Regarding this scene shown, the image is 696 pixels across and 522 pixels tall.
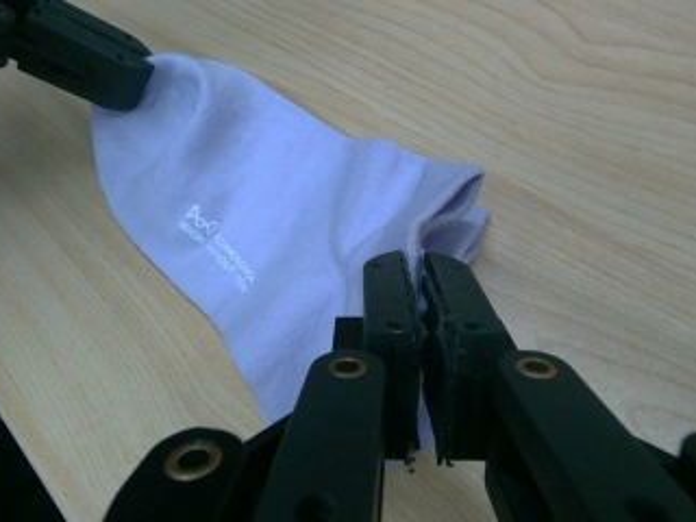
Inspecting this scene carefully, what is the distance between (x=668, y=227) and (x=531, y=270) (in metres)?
0.045

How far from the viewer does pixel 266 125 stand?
0.614 ft

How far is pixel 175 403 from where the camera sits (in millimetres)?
157

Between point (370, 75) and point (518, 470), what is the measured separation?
0.572 ft

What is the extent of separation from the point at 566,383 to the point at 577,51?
0.163 metres

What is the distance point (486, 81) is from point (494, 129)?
24 mm

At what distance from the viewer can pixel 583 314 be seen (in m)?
0.138

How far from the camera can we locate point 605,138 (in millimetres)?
161

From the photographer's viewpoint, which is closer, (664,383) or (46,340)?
(664,383)

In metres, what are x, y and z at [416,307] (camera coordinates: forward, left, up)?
(0.091, -0.013, -0.009)

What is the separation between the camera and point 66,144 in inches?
8.91

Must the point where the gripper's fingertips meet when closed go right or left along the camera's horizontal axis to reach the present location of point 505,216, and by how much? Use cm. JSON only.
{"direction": "right", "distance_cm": 3.9}

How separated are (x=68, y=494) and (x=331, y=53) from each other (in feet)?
0.637

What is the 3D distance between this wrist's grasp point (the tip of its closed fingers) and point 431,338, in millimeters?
26

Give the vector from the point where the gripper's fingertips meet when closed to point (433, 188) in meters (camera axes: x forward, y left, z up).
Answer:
(0.013, -0.009, 0.026)

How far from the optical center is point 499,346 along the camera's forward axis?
7.5cm

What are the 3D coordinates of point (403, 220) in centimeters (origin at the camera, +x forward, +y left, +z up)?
(12.6, -1.5, 1.1)

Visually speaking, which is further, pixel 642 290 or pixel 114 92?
pixel 114 92

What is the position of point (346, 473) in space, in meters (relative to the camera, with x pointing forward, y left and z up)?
(0.051, 0.000, -0.023)

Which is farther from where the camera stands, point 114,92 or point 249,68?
point 249,68

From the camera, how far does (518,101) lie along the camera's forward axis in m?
0.177

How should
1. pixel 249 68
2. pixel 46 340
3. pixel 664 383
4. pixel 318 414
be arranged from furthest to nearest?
pixel 249 68 → pixel 46 340 → pixel 664 383 → pixel 318 414

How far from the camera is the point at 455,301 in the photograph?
0.275 feet

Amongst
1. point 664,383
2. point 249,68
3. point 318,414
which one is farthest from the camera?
point 249,68

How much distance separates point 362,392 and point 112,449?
0.126 meters

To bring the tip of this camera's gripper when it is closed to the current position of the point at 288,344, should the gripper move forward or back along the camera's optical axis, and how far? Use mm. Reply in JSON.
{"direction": "forward", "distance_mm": 26}

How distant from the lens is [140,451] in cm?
15.2
